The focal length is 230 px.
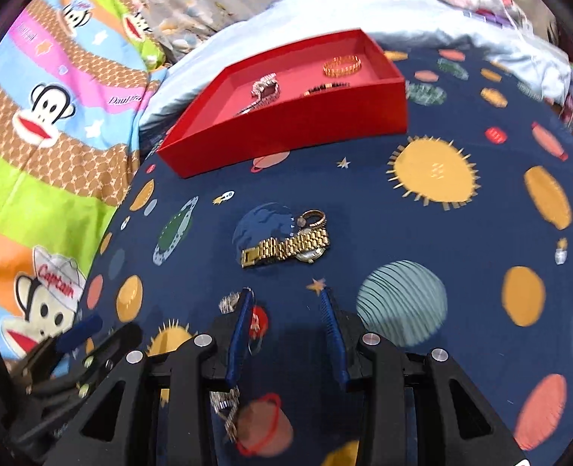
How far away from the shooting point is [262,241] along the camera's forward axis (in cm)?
15.9

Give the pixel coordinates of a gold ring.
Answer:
(314,218)

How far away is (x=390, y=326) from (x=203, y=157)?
0.705 ft

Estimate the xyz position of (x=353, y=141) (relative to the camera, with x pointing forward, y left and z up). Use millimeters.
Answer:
(177, -56, 76)

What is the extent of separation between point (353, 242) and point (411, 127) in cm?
12.0

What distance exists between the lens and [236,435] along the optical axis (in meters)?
0.097

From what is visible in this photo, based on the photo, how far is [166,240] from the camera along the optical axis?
20.5 centimetres

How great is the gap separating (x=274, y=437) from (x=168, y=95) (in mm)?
597

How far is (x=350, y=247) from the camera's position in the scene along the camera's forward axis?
136 mm

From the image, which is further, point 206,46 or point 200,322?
point 206,46

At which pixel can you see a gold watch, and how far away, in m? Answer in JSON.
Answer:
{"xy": [285, 247], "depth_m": 0.146}

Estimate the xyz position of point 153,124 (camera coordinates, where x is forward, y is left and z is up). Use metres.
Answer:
(0.431, 0.303, 0.249)

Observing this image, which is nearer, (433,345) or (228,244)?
(433,345)

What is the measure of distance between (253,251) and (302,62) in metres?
0.329

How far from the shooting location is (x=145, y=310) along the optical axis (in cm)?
17.3

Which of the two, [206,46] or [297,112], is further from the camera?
[206,46]

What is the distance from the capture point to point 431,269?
11.0cm

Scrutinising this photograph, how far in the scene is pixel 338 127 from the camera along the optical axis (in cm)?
17.0

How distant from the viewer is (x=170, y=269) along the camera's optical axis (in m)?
0.184
